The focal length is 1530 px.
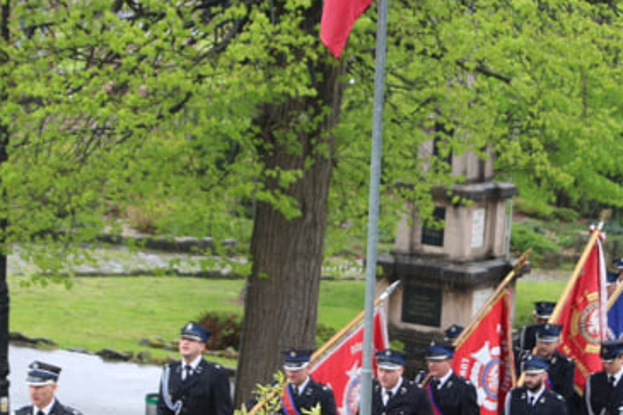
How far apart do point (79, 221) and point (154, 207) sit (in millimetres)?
926

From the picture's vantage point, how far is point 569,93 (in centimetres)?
1576

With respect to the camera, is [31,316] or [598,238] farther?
[31,316]

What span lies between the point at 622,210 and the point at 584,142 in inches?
918

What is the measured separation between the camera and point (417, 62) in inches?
604

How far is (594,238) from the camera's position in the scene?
48.4ft

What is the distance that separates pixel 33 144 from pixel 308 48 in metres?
2.84

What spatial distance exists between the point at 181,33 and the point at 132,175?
1556 millimetres

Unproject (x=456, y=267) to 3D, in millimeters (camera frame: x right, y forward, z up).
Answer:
(2289, 24070, -942)

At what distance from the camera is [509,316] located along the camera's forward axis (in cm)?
1366

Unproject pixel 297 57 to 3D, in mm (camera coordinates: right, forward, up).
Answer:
(-129, 14716, 1441)

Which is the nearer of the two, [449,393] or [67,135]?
[449,393]

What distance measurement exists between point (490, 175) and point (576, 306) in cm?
1072

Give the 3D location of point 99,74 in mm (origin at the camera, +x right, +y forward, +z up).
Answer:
(-1904, 13872, 1199)

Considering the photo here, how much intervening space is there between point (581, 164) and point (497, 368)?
12.0m

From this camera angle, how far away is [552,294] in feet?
108

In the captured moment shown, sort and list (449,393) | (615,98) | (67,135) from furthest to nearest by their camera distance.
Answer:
(615,98), (67,135), (449,393)

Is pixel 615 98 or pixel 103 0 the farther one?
pixel 615 98

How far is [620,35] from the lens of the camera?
597 inches

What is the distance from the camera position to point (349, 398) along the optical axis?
503 inches

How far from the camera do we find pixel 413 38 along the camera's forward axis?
590 inches

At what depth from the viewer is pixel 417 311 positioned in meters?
24.6

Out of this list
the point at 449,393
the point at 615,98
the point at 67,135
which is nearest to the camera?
the point at 449,393
